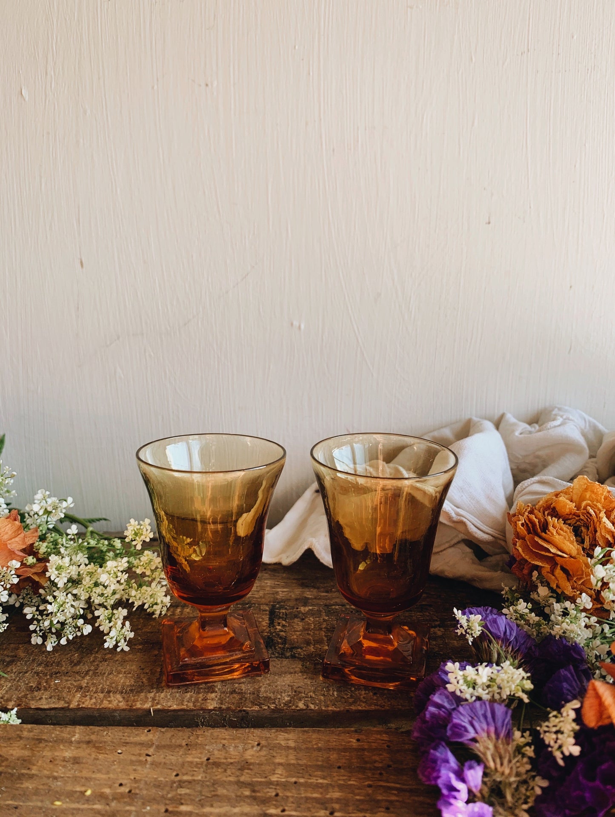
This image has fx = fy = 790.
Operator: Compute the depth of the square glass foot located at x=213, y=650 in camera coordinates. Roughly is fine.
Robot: The camera is separated from the square glass foot located at x=213, y=650 by 40 centimetres.
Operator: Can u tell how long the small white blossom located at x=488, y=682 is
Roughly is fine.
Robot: In the real world, the longest dimension of the small white blossom located at x=488, y=682 is about 3 centimetres.
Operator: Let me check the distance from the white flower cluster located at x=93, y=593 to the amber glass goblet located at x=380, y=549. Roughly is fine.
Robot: The actual distance between the white flower cluster located at x=93, y=593 and the amber glass goblet located at x=380, y=549 is close to 16 centimetres.
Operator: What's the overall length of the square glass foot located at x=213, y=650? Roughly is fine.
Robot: The longest visible dimension of the square glass foot located at x=213, y=650 is 5 centimetres.
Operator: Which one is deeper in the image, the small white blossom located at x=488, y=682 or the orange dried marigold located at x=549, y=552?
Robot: Depth comparison of the orange dried marigold located at x=549, y=552 and the small white blossom located at x=488, y=682: the farther is the orange dried marigold.
